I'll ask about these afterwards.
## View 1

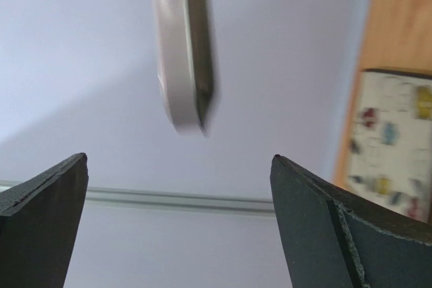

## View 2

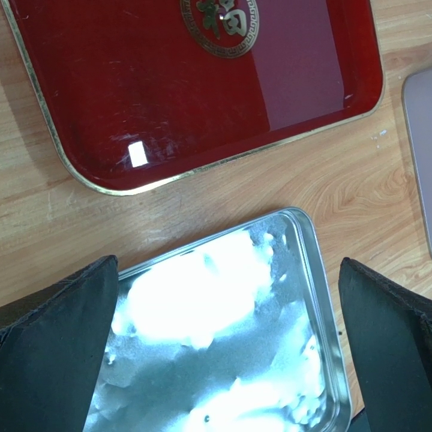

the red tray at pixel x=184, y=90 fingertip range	12.1 cm
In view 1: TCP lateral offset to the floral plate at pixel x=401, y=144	Right by 29.7 cm
